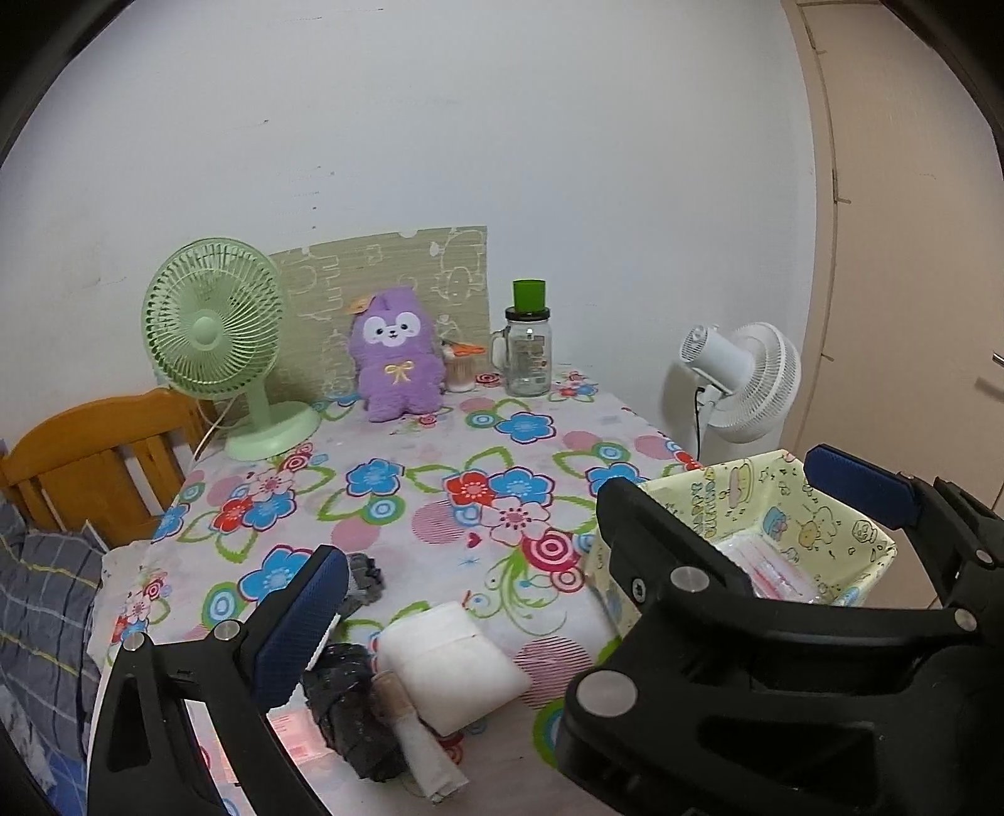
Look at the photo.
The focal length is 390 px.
<question>Looking at this image, is the purple plush toy placed to the right or the left of the green desk fan?</question>
<answer>Right</answer>
<question>Is the purple plush toy more than 30 centimetres in width?</question>
<answer>No</answer>
<question>which direction does the green desk fan need to be dragged to reach the green lid, right or left?</question>
<answer>Right</answer>
<question>Which side is the pale yellow cartoon-print fabric box at <765, 494> on compared to the purple plush toy in the image, right or left?</question>
<answer>Right</answer>
<question>would the pale yellow cartoon-print fabric box at <765, 494> travel farther from the camera or closer to it on its way to the purple plush toy?</question>
<answer>Farther</answer>
<question>Picture-wise, does getting the green desk fan to the pale yellow cartoon-print fabric box at <765, 494> require moving it down or up?</question>
<answer>Down</answer>
<question>If someone dragged the green lid to the green desk fan, would that drag bring the object closer to the camera or farther from it?</question>
<answer>Closer</answer>
<question>Vertically in the image, from the purple plush toy to the pale yellow cartoon-print fabric box at <765, 494>: up or down?</question>
<answer>Down</answer>
